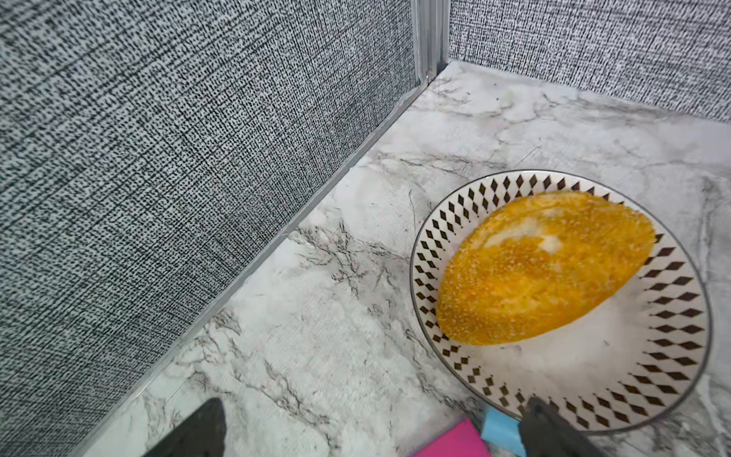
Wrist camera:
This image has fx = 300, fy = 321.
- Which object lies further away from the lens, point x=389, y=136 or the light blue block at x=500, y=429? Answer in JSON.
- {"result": "point x=389, y=136"}
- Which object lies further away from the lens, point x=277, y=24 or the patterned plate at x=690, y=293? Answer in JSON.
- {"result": "point x=277, y=24"}
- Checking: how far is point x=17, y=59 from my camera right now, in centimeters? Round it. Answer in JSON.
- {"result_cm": 19}
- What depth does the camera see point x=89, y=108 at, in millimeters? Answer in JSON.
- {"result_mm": 221}
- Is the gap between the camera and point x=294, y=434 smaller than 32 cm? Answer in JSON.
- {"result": true}
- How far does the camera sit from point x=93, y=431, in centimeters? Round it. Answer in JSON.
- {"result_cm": 30}
